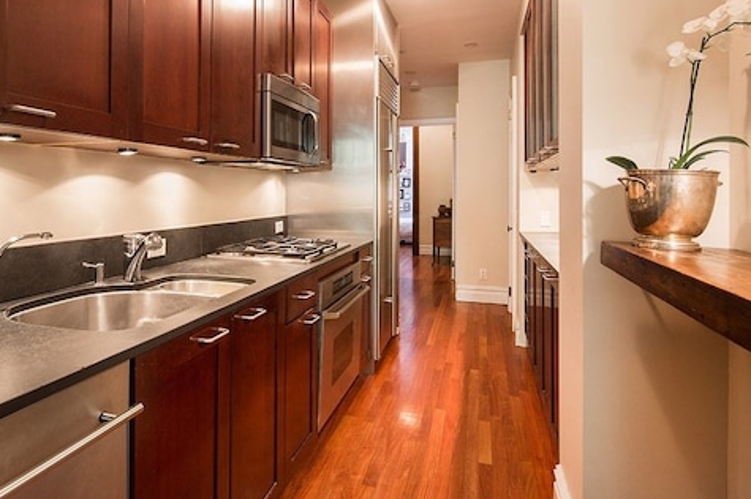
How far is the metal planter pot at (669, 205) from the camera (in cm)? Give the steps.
Opposite edges: (619, 182), (720, 182)
Real span ≈ 27.0 cm
Apparent span = 720 − 619 = 101 px
Focal length ≈ 460 px
Distance from the camera = focal length × real span / apparent span = 460 × 27.0 / 101 = 123.0 cm
